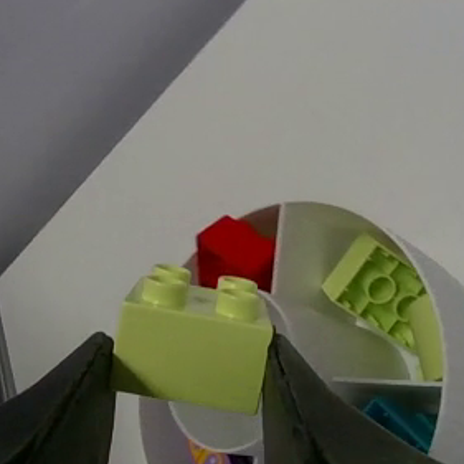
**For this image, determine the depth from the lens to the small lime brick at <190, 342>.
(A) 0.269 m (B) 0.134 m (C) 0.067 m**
B

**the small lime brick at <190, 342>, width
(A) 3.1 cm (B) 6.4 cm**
A

